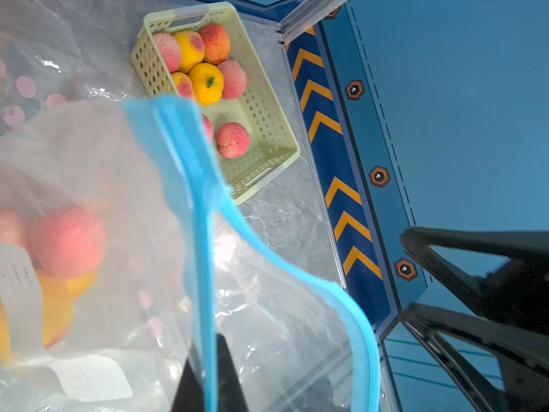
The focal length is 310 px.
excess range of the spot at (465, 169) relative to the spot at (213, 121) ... 10.6 cm
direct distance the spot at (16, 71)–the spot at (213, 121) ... 31.7 cm
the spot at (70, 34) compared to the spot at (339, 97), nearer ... the spot at (70, 34)
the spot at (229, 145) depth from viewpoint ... 54.0 cm
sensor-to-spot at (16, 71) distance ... 33.6 cm
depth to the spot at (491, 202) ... 65.8 cm
